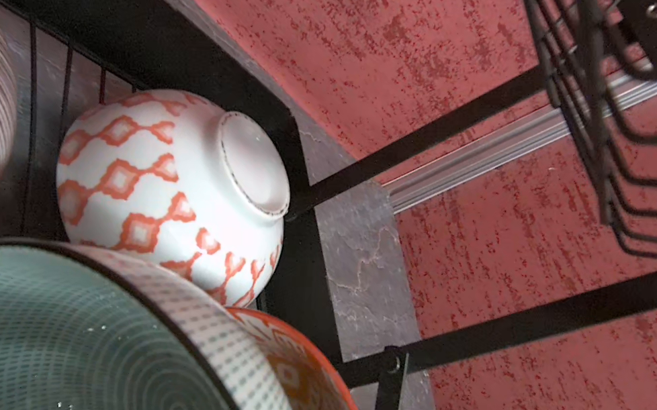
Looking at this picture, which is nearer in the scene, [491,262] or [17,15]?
[17,15]

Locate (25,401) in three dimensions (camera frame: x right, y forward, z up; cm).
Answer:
(-8.6, 11.7, -5.2)

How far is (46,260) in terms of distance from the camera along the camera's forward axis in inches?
3.38

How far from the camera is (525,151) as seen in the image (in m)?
0.639

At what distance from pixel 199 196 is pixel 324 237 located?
0.258 m

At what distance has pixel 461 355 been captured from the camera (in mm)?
196

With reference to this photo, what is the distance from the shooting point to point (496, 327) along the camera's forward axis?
193 millimetres

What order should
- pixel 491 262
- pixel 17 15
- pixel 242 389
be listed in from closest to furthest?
pixel 242 389 < pixel 17 15 < pixel 491 262

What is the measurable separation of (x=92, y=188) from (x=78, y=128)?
1.22 inches

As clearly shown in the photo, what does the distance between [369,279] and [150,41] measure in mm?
327

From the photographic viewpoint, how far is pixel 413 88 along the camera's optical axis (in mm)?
548

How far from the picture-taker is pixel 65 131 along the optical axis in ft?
0.643

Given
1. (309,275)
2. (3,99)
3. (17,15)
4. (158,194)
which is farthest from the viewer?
(309,275)

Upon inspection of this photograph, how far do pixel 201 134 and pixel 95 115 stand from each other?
0.046m

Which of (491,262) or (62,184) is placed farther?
(491,262)

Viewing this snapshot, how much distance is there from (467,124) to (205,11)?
0.255 metres

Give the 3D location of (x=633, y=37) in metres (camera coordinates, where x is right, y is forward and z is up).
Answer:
(0.122, 0.202, 0.062)

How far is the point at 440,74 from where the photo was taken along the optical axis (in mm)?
540

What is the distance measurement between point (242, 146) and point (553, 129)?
53.6 cm

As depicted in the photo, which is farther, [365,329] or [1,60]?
[365,329]

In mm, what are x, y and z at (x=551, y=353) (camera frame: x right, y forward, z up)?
(254, 534, -163)

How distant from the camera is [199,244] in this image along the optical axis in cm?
17.3

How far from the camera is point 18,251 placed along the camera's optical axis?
3.28 inches
